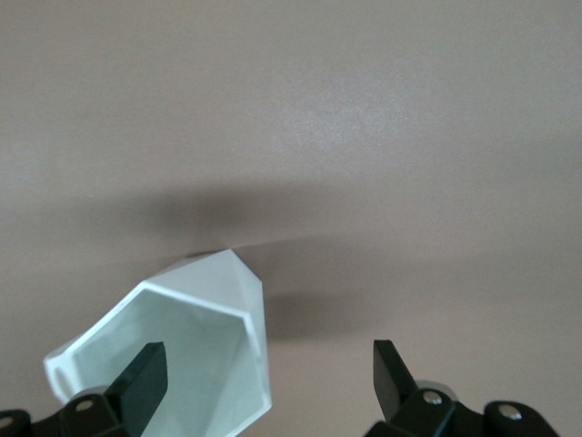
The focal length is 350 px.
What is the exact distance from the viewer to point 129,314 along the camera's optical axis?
189 mm

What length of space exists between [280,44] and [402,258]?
0.16 m

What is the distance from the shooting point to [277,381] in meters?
0.25

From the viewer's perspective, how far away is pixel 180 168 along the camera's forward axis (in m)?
0.23

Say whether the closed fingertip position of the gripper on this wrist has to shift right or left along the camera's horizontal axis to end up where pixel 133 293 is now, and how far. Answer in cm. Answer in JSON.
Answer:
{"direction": "left", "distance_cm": 6.2}

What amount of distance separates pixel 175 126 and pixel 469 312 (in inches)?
9.30

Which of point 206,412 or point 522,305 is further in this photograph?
point 522,305

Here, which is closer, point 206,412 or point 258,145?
point 206,412

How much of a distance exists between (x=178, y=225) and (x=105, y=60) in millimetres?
112

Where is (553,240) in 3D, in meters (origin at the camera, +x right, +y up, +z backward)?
(0.178, -0.014, -0.239)

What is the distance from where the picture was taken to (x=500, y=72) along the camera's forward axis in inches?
8.72

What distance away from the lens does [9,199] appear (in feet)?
0.75

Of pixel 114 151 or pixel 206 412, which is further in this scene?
pixel 114 151

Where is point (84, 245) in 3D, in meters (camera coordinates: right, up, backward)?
(-0.141, -0.017, -0.235)

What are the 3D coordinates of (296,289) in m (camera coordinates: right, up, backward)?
(0.002, -0.047, -0.242)

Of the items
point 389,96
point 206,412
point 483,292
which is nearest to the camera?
point 206,412

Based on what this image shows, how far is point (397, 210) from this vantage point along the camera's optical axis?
23.4 cm

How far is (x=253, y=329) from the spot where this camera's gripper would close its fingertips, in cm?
1.5

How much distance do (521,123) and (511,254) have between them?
8.7 centimetres

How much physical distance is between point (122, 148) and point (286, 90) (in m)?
0.11

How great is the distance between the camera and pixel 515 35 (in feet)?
0.72

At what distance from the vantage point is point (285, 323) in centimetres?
24.6

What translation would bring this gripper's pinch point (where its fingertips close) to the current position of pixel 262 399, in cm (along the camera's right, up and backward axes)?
(-0.4, -2.6, -0.3)

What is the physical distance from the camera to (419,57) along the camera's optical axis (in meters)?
0.22

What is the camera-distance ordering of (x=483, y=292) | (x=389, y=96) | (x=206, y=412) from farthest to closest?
(x=483, y=292) > (x=389, y=96) > (x=206, y=412)

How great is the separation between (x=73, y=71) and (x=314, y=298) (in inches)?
8.39

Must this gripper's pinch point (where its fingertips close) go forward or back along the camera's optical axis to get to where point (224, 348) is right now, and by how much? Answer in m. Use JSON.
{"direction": "forward", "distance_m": 0.057}
